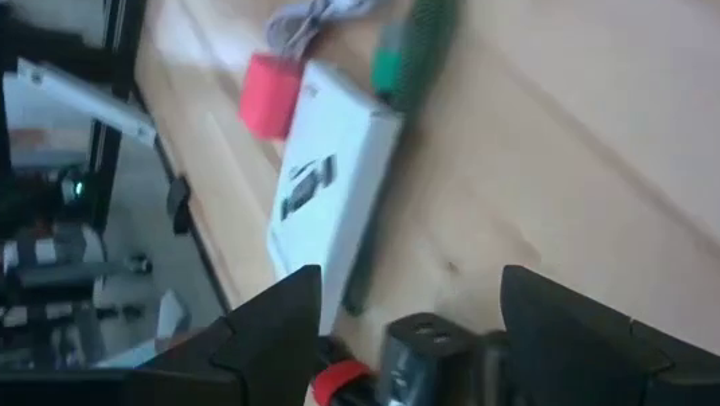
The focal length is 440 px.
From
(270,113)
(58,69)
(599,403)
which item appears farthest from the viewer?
(58,69)

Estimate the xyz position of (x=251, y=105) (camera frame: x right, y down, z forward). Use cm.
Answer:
(-6.0, -5.4, 24.3)

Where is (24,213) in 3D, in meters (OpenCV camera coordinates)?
(-0.448, 0.014, 0.586)

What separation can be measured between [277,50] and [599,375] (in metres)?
0.241

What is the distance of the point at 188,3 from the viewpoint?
1.271 feet

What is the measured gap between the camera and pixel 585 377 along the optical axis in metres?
0.070

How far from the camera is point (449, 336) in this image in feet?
0.572

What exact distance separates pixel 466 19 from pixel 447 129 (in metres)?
0.045

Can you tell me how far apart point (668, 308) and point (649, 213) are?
0.096ft

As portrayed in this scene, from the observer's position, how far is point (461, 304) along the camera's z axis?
0.608 feet

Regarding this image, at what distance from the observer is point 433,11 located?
17.7 centimetres

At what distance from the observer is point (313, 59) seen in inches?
9.99

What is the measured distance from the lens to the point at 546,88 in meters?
0.153

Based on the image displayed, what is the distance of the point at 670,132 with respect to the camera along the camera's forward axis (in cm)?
12.5

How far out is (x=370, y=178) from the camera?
18.3cm

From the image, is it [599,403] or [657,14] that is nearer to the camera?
[599,403]

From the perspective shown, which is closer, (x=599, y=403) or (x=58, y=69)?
(x=599, y=403)

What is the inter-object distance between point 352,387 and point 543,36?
175 mm

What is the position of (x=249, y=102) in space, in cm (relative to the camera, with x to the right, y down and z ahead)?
(-6.2, -5.6, 24.5)

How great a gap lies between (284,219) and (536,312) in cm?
17.9

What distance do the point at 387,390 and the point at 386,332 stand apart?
23 millimetres

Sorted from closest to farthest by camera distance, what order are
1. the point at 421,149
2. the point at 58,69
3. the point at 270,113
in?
the point at 421,149
the point at 270,113
the point at 58,69

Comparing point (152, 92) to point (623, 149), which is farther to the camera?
point (152, 92)
